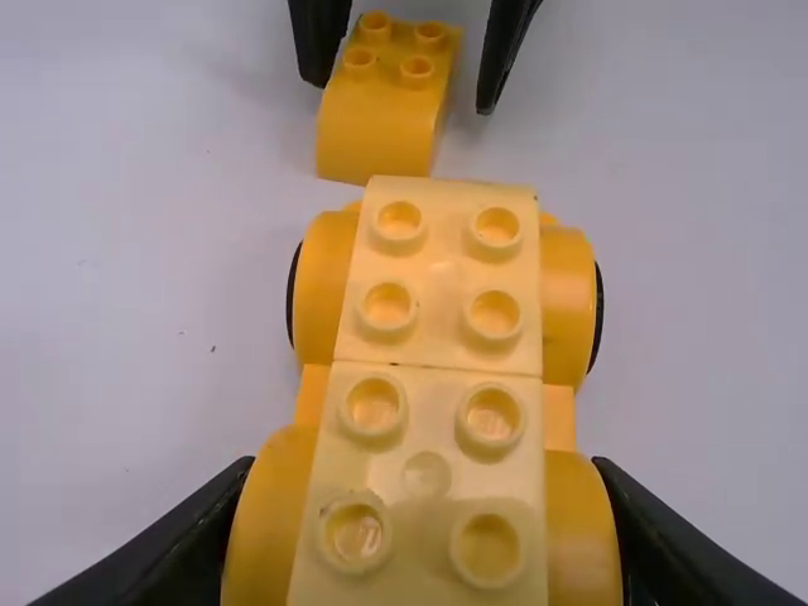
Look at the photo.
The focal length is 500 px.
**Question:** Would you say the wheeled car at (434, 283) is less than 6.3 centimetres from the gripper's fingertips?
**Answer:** yes

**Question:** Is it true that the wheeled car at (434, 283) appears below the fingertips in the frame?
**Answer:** no

